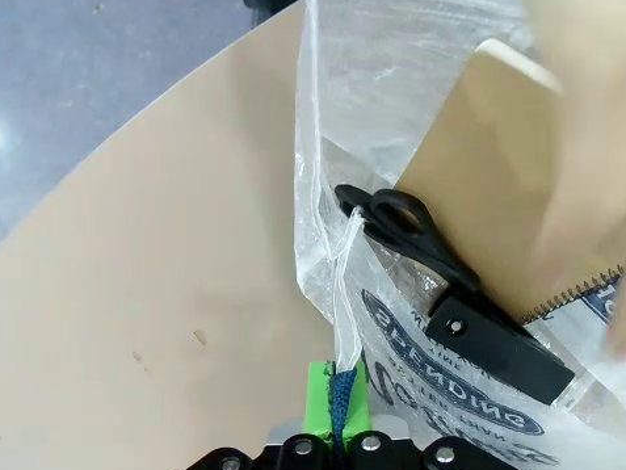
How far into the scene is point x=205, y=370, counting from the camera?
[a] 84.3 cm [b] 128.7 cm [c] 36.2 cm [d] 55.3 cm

[c] 36.2 cm

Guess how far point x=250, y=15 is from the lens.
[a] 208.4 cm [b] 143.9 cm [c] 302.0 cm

[b] 143.9 cm

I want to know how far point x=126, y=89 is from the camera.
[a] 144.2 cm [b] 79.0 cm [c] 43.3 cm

[a] 144.2 cm

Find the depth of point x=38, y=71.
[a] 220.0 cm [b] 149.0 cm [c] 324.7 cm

[b] 149.0 cm

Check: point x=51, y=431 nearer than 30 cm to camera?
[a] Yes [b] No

[b] No

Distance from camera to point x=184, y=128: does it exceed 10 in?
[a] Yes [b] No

[a] Yes

